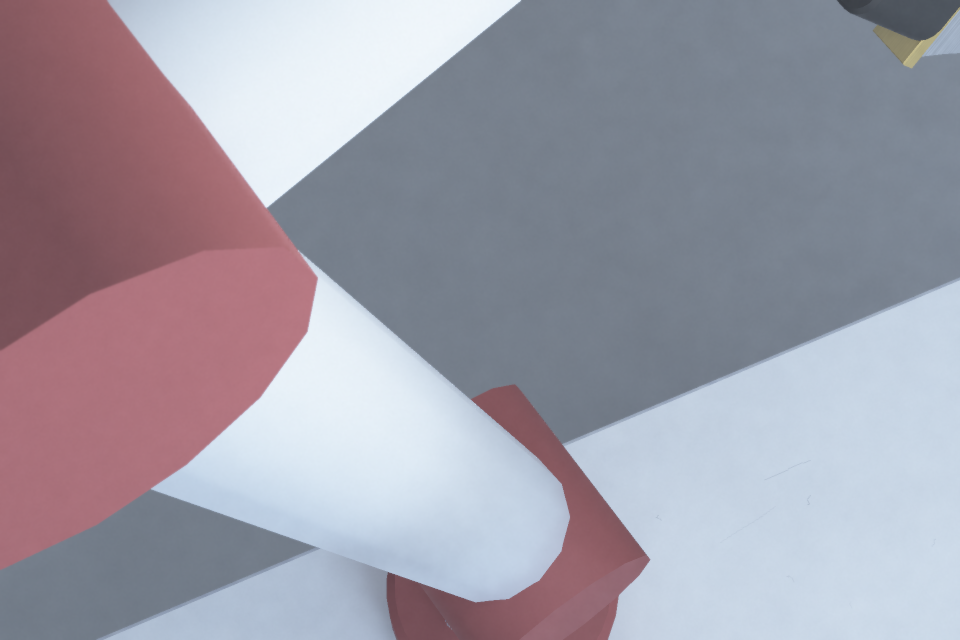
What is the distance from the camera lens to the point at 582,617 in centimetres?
76.1

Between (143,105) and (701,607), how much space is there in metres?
0.649

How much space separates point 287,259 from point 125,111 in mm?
32

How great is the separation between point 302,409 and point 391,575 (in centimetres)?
47.5

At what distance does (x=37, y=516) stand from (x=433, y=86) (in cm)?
160.9

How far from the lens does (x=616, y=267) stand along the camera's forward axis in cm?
180.7

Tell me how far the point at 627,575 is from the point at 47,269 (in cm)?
52.6

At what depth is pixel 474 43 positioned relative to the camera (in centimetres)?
189.9

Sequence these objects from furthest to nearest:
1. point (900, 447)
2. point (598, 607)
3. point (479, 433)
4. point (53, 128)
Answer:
point (900, 447) > point (598, 607) > point (479, 433) > point (53, 128)

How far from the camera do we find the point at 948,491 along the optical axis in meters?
0.898

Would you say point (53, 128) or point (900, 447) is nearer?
point (53, 128)

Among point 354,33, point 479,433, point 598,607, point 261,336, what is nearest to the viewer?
point 261,336

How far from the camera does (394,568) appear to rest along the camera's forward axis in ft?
1.880

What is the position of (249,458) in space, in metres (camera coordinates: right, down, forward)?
(-0.048, 0.029, 0.381)

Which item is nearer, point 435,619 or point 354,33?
point 354,33

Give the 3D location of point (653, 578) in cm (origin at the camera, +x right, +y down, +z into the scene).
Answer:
(8.4, 12.6, 88.2)

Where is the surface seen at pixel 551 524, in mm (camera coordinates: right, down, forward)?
(27, 77, 680)

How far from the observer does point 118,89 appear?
10.61 inches

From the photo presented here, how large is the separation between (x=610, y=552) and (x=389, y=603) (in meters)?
0.165

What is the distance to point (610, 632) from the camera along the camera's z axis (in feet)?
2.862

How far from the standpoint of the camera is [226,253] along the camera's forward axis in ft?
0.851

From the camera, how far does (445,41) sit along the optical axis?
38.6 centimetres
